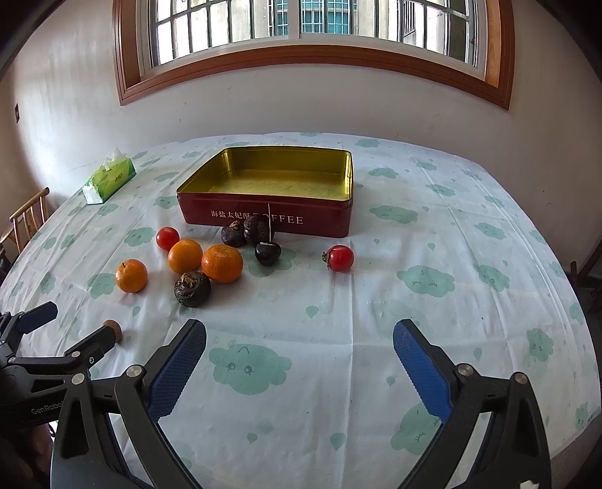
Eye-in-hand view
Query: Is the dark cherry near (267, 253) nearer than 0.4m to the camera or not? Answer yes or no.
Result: yes
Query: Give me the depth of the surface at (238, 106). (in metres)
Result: Its depth is about 0.655m.
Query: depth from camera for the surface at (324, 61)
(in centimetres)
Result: The depth is 51.1cm.
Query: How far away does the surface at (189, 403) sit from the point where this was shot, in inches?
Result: Around 5.6in.
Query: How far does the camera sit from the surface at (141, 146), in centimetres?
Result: 78.3cm from the camera.
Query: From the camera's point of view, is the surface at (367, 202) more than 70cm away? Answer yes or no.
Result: no
